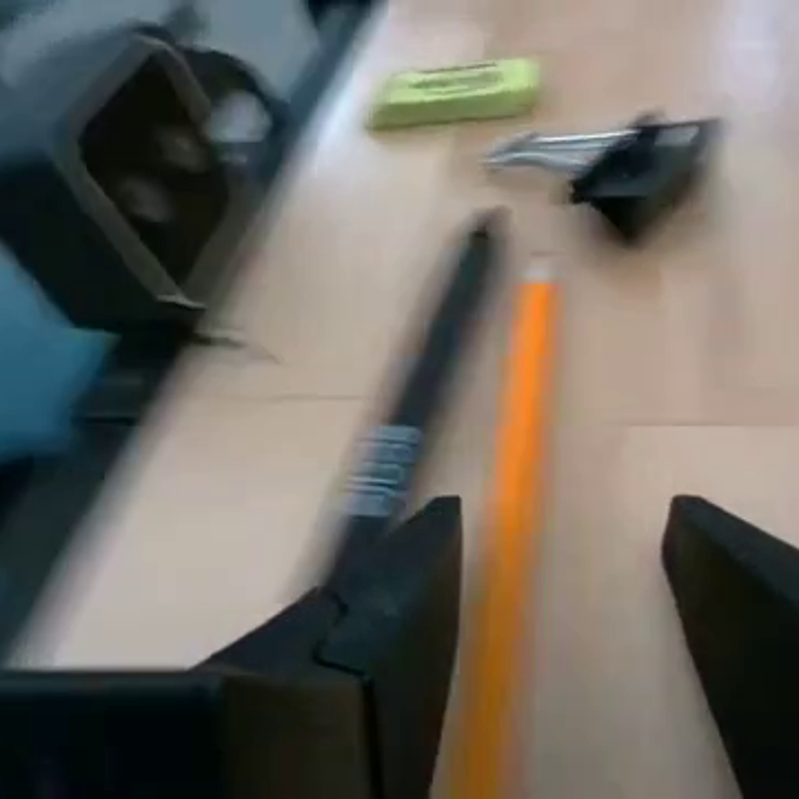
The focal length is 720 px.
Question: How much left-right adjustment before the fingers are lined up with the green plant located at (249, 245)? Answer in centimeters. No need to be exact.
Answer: No green plant in view.

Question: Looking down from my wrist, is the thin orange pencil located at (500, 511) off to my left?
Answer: Yes.

